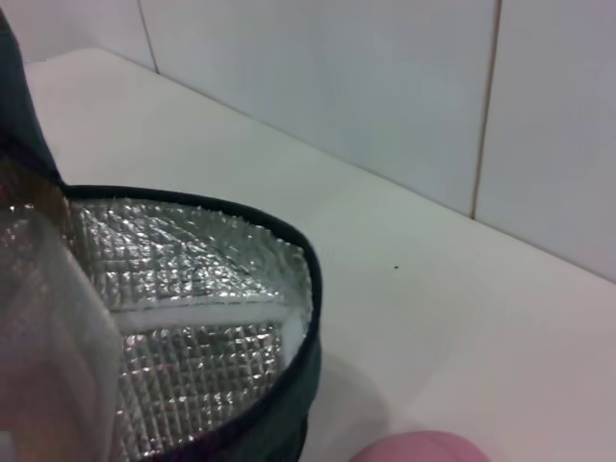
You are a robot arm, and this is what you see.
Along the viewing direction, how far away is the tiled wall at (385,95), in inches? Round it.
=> 15 in
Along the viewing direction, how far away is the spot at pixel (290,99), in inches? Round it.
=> 18 in
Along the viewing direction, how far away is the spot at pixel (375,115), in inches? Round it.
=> 16 in
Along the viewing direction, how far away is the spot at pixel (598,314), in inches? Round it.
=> 13 in
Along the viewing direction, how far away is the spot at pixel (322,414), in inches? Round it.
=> 11 in
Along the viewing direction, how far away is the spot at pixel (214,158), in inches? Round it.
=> 19 in
